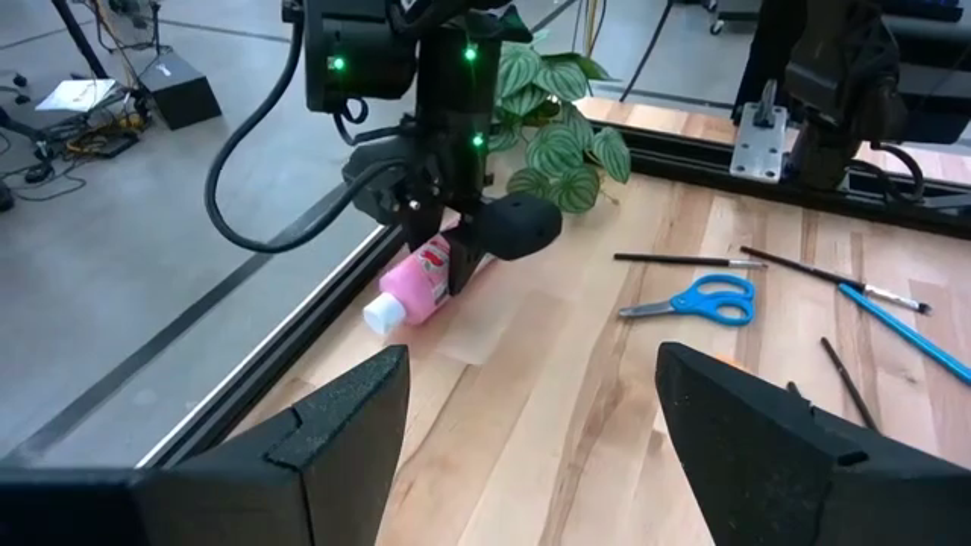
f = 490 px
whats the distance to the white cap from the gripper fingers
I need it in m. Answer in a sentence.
The gap between the jaw tips and the white cap is about 0.293 metres.
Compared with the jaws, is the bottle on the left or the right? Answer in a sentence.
Compared with the jaws, the bottle is off to the left.
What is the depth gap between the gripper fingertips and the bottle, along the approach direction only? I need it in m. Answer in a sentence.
Depth-wise, along the approach, the bottle lies in front of the fingers by 0.269 metres.
